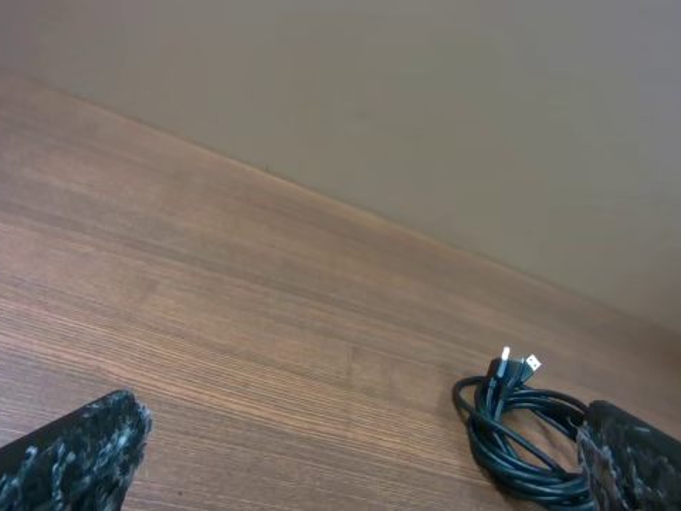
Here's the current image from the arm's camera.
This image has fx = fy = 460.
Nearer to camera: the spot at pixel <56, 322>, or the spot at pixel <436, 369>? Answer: The spot at pixel <56, 322>.
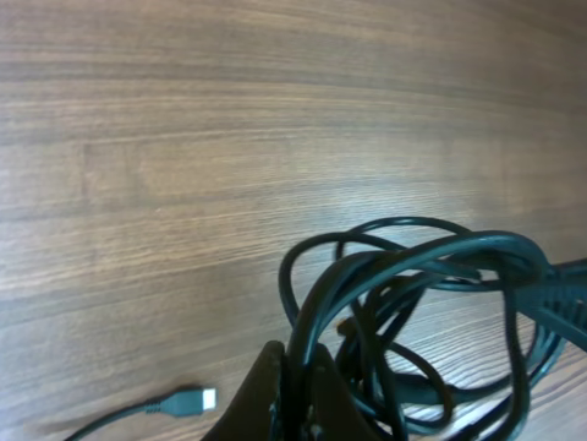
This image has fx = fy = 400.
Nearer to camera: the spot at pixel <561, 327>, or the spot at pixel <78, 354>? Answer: The spot at pixel <561, 327>.
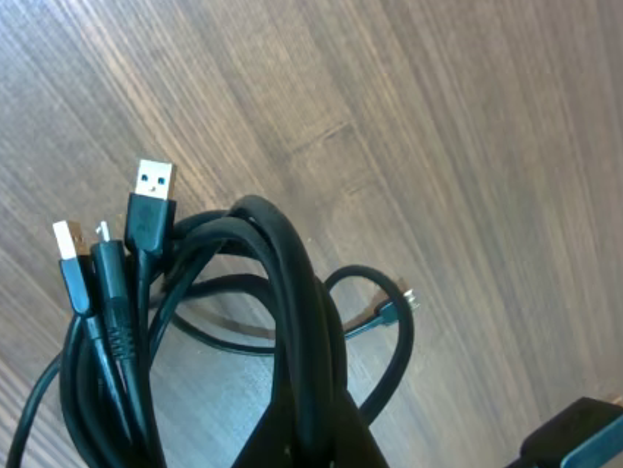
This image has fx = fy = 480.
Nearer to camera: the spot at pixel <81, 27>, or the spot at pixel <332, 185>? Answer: The spot at pixel <81, 27>.
